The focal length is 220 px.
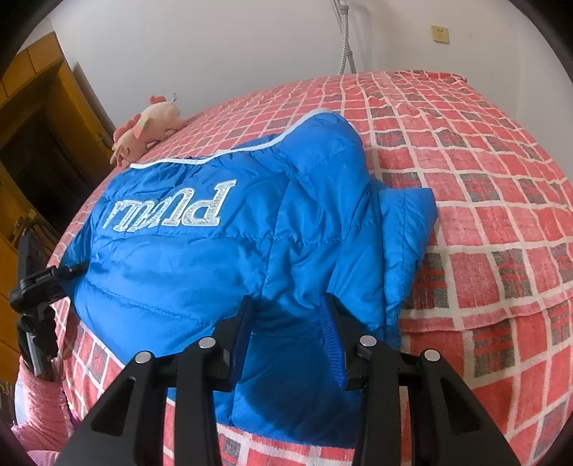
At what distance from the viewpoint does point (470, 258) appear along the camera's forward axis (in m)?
0.12

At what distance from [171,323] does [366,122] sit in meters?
0.35

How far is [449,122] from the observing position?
0.24 meters

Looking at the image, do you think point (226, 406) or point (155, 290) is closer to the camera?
point (226, 406)

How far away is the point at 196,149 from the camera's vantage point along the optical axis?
418mm

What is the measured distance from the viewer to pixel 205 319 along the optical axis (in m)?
0.11

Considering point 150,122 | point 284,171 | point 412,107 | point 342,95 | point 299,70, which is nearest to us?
point 284,171

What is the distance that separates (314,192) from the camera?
148 millimetres

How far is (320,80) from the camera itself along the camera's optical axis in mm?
535

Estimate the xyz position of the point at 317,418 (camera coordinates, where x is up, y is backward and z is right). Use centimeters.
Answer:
(-8.4, -8.0, 1.5)

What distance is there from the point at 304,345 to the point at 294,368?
1.4 centimetres

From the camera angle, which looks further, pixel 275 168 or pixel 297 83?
pixel 297 83

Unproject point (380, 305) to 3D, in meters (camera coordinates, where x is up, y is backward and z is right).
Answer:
(-0.031, -0.099, 0.046)

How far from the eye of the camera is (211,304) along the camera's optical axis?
117mm

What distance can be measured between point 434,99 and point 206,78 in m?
1.16

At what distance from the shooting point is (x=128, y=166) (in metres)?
0.63

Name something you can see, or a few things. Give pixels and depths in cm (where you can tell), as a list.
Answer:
- pink plush toy (147, 129): 57.2 cm
- blue puffer jacket (251, 251): 13.3 cm
- bed (484, 222)

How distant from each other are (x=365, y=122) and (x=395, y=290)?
286 mm
